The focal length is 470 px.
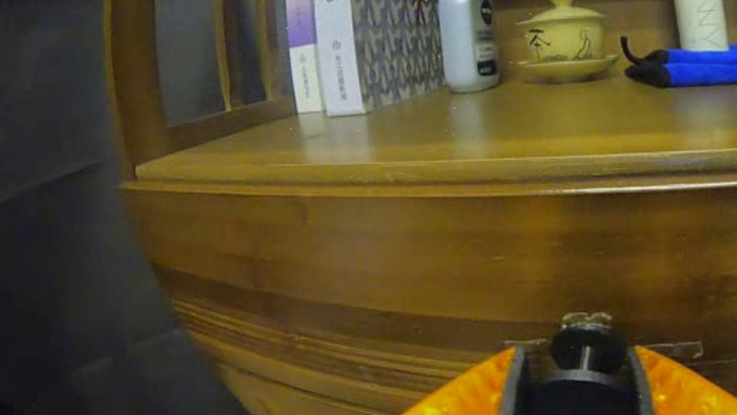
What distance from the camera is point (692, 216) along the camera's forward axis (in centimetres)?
11.6

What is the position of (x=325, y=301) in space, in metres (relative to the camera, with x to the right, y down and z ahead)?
(-0.022, 0.047, 0.205)

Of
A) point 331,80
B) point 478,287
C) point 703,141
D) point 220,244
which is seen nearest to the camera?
point 703,141

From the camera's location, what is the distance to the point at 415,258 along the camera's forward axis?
172 mm

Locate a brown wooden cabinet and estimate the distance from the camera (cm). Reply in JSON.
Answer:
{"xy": [620, 255], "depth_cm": 13.2}

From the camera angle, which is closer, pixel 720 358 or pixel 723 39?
pixel 720 358

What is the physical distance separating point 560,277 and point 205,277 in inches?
7.60

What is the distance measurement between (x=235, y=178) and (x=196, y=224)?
0.045 metres

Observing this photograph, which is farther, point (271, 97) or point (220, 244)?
point (271, 97)

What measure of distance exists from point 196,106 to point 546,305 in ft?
0.910

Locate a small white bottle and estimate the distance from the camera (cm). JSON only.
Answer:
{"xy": [469, 26], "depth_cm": 33.0}

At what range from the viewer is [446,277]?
0.551 ft

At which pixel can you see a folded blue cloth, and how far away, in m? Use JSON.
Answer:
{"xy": [736, 63], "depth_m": 0.220}

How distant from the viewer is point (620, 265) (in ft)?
0.437

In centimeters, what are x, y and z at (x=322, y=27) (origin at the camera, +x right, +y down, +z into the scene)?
(-4.2, -14.1, 31.4)

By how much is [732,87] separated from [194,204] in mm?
324

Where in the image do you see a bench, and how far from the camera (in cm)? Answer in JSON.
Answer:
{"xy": [620, 133], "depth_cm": 15.6}

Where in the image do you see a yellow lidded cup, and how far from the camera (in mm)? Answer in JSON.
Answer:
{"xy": [563, 39], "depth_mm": 312}

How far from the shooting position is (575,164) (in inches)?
5.38

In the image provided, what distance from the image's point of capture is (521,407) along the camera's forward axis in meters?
0.111

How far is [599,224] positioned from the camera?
133mm

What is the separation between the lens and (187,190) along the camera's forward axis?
23.6cm
